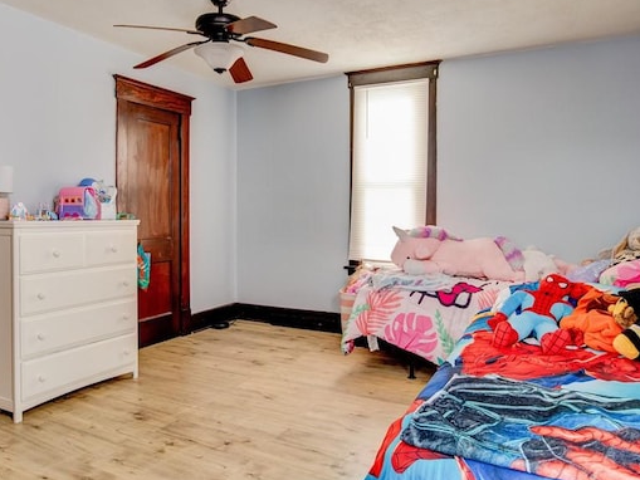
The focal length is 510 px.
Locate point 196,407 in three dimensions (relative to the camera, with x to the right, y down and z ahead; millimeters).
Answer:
(-753, 1020, 3096)

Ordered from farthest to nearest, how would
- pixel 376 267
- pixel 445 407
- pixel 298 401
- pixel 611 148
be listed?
pixel 376 267 > pixel 611 148 > pixel 298 401 > pixel 445 407

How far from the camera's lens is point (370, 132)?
490cm

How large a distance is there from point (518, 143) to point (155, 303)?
3.46 meters

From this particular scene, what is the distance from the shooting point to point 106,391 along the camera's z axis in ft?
10.9

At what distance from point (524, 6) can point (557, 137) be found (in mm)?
1262

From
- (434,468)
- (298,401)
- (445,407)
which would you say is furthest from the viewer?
(298,401)

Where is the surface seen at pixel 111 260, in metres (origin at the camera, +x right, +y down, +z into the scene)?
(-1.43, 0.14, 3.42)

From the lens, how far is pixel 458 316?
351cm

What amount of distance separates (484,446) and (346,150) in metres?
4.05

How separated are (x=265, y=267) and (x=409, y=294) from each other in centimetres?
218

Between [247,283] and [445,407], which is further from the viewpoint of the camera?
[247,283]

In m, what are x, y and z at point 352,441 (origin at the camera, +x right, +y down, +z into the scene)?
(0.17, 1.05, 2.69)

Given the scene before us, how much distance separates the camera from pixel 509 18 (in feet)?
11.6

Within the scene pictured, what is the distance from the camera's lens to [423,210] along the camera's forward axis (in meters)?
4.71

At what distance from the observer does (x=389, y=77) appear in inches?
187

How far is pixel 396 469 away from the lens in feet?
4.02

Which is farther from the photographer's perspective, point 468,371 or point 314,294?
point 314,294

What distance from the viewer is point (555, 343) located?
217cm

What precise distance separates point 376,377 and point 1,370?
2.42 meters

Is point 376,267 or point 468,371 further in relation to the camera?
point 376,267

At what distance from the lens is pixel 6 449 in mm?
2505

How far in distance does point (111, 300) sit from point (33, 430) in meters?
0.95
